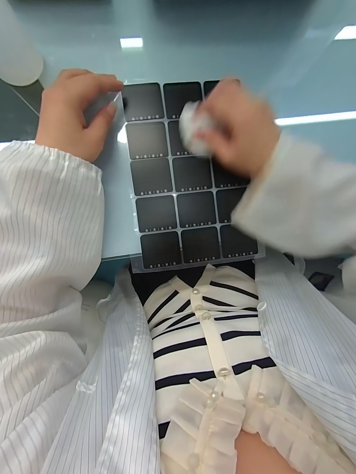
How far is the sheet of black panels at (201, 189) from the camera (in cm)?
26.8
